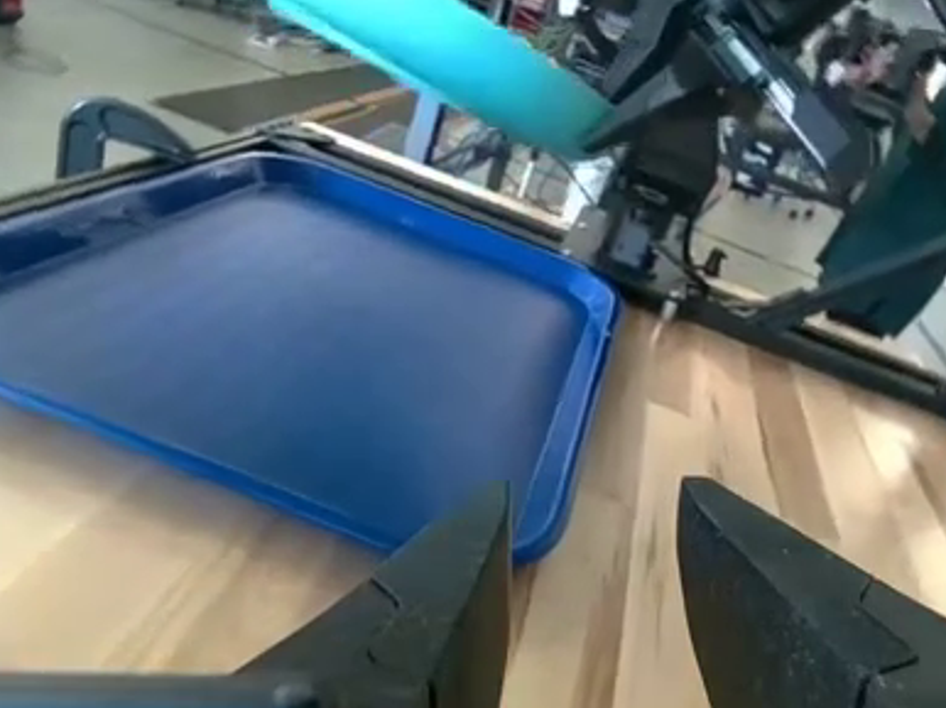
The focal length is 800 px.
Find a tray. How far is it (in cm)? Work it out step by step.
Location: (246, 312)
Edges: (11, 218), (579, 447)
Size in the image = √((579 - 11)² + (447 - 218)²) = 612 px
Real size ≈ 35.7 cm
Distance = focal length · real size / size in the image = 800 · 35.7 / 612 = 46.7 cm
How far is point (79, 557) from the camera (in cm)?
29.8
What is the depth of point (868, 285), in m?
0.73
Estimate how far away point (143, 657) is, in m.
0.27
